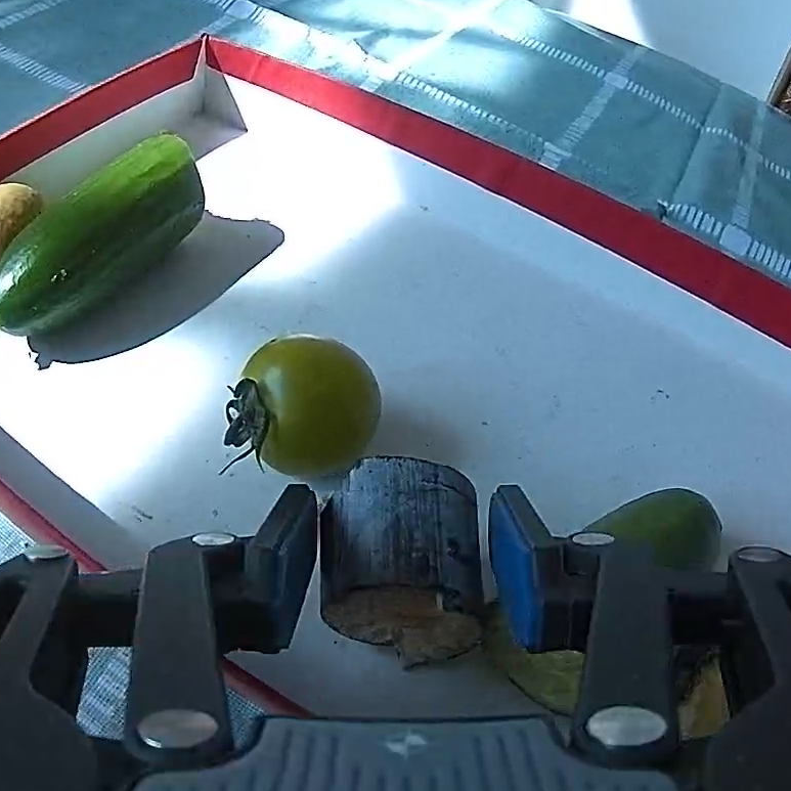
In the camera view, does sliding the green tomato at pixel column 305, row 407 away from the small brown fruit at pixel column 3, row 209 mean moving it left or right?
right
Were the photo printed and hung upside down on a wall, which of the green tomato at pixel column 305, row 407 or the small brown fruit at pixel column 3, row 209 would be seen nearer the floor?
the small brown fruit
If the image is read out row by row starting from the top, is the small brown fruit at pixel column 3, row 209 reached after the green tomato at pixel column 305, row 407?
no
To slide the small brown fruit at pixel column 3, row 209 away from the green tomato at pixel column 305, row 407, which way do I push it, left or right, from the camera's view?
left
